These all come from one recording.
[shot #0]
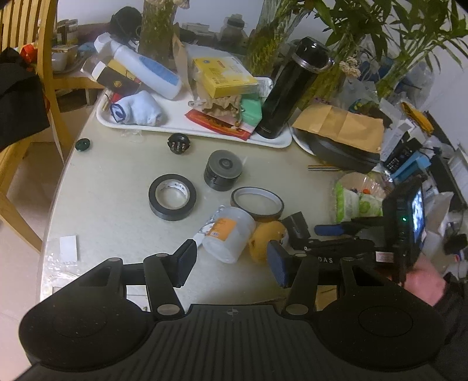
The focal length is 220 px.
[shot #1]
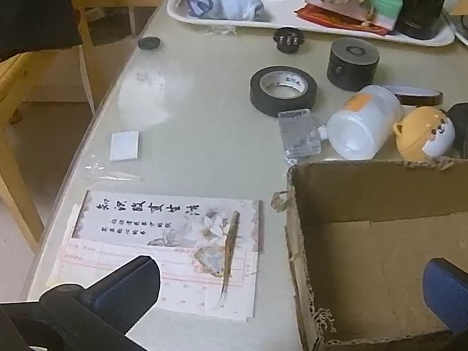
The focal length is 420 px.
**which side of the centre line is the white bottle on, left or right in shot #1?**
Right.

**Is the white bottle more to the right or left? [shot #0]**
Left.

